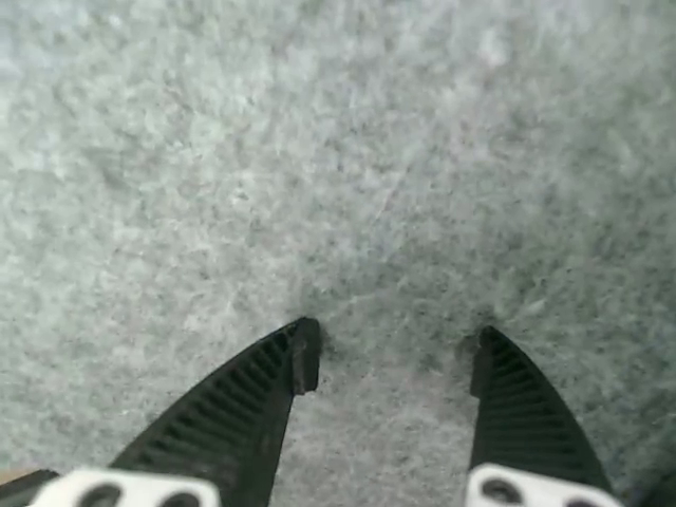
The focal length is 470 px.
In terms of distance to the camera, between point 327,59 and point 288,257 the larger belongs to point 288,257.
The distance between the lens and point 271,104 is 11.5 centimeters.
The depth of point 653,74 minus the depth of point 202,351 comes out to -4.3 centimeters.
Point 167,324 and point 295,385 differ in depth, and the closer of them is point 295,385.
